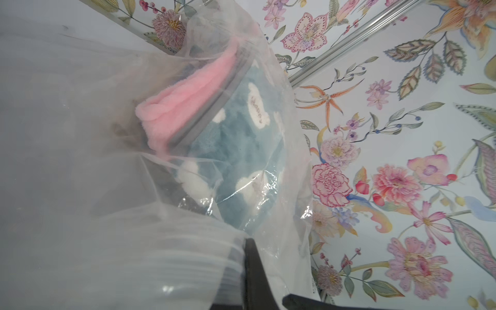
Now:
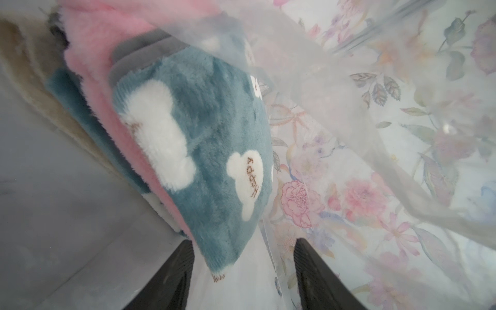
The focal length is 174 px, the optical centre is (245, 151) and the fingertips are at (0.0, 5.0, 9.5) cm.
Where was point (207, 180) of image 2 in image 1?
[222, 198]
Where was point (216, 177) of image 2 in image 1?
[228, 195]
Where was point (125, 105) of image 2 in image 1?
[176, 175]
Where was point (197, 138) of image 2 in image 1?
[214, 179]
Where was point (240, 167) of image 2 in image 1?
[246, 185]
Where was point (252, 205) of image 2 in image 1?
[258, 206]
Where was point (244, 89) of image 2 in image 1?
[246, 134]
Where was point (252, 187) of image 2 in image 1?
[257, 194]
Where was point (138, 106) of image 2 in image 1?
[182, 175]
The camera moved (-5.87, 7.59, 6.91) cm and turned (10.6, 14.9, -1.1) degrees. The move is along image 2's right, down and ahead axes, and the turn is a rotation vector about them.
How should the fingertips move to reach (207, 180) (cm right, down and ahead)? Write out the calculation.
In image 1: (222, 198)
Lens distortion: small
With the camera's turn undone = (222, 198) rotated by (-10.6, -14.9, 1.1) degrees = (168, 239)
Parallax in y = 239 - 180 = 59 px
Pixels from centre = 239 - 151 = 88 px
Depth = (focal length * move down - pixels from centre * move ahead) / parallax = (174 * 7.59 - 88 * 6.91) / 59 = (1320.66 - 608.08) / 59 = 712.58 / 59 = 12.1 cm
Right of the camera = (x - centre x) * depth / focal length = (207 - 245) * 12.1 / 174 = -2.6 cm
Down from the camera = (y - centre y) * depth / focal length = (180 - 151) * 12.1 / 174 = 2.0 cm
From the fingertips = (right, down, depth) - fingertips = (-2.6, 2.0, 12.1) - (0.0, 5.0, 9.5) = (-2.6, -3.0, 2.6) cm
Between the fingers? no
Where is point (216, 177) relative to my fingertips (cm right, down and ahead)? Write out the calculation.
In image 1: (228, 195)
Lens distortion: small
With the camera's turn undone = (228, 195) rotated by (-10.6, -14.9, 1.1) degrees = (176, 235)
Parallax in y = 235 - 177 = 58 px
Pixels from centre = 235 - 151 = 84 px
Depth = (focal length * move down - pixels from centre * move ahead) / parallax = (174 * 7.59 - 84 * 6.91) / 58 = (1320.66 - 580.44) / 58 = 740.22 / 58 = 12.8 cm
Right of the camera = (x - centre x) * depth / focal length = (216 - 245) * 12.8 / 174 = -2.1 cm
Down from the camera = (y - centre y) * depth / focal length = (177 - 151) * 12.8 / 174 = 1.9 cm
From the fingertips = (right, down, depth) - fingertips = (-2.1, 1.9, 12.8) - (0.0, 5.0, 9.5) = (-2.1, -3.1, 3.3) cm
Between the fingers? no
